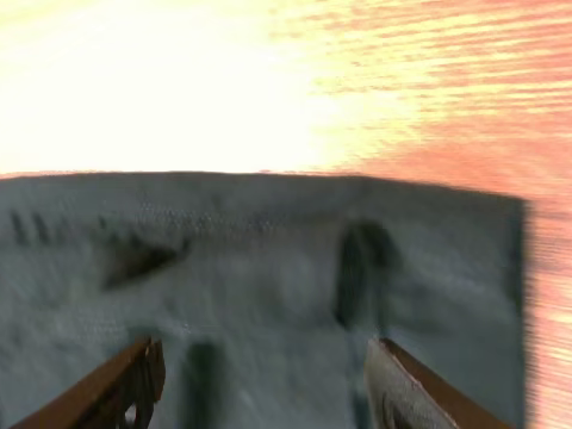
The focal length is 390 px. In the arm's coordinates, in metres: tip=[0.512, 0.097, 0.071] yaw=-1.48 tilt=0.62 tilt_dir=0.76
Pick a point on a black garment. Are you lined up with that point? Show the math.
Black garment: pixel (261, 268)
Where the gripper would land if it went straight down: (337, 303)
Gap right in the image: about -0.036 m
Gap up in the image: about 0.012 m
Image right, in the arm's axes = (cos(yaw), sin(yaw)) = (cos(-1.48), sin(-1.48)) = (0.091, -0.996)
Image up, in the arm's axes = (-sin(yaw), cos(yaw)) = (0.996, 0.091)
Move = gap right * image right + gap up * image up = -0.036 * (0.091, -0.996) + 0.012 * (0.996, 0.091) = (0.009, 0.037) m
Target = tip + move = (0.512, 0.097) + (0.009, 0.037) = (0.521, 0.134) m
Distance to move = sqrt(0.009^2 + 0.037^2) = 0.038 m
Lined up (within 0.02 m)? 0.038 >= 0.02, so no
